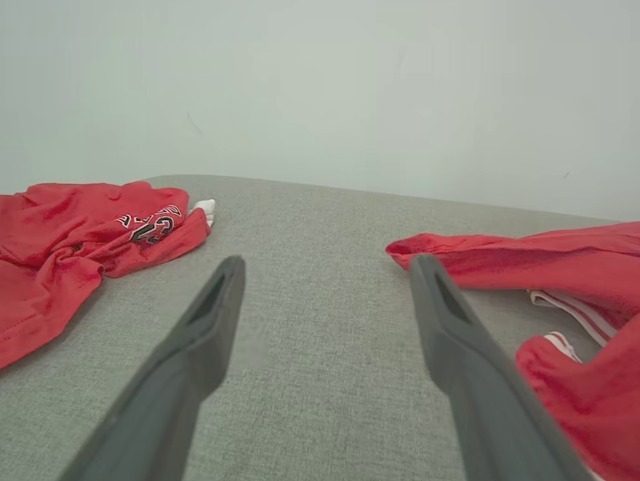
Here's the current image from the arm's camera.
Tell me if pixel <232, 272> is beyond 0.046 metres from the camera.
yes
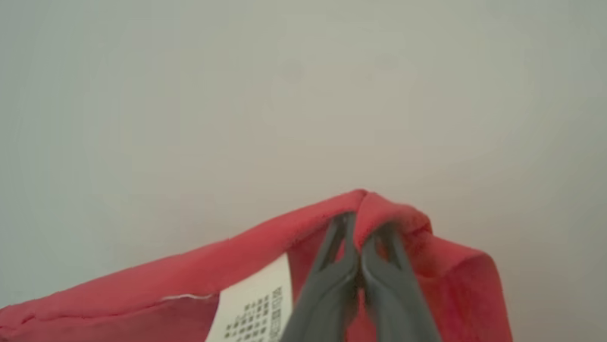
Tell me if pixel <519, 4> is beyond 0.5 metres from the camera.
no
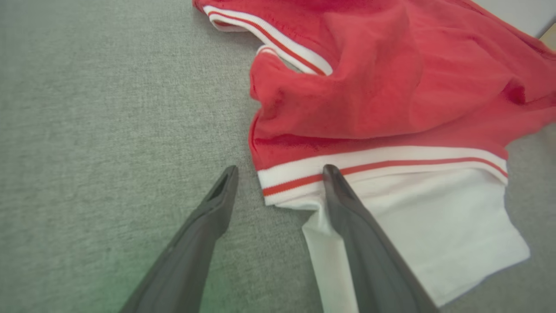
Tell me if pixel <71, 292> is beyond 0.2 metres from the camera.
no
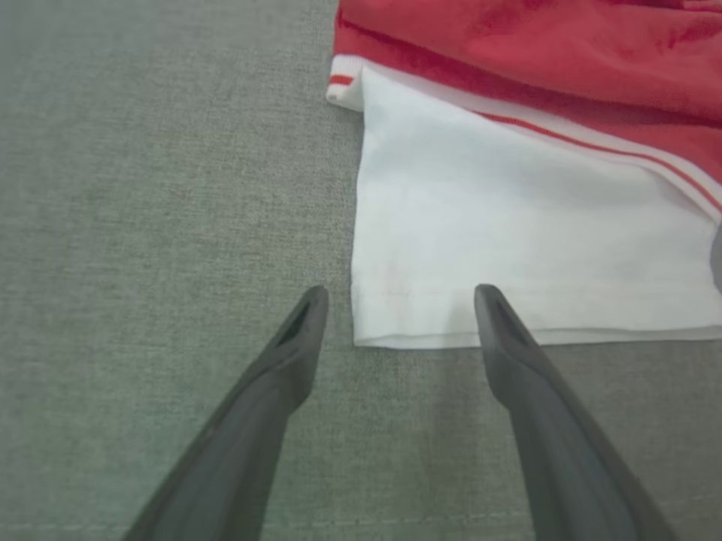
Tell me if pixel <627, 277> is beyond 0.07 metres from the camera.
yes
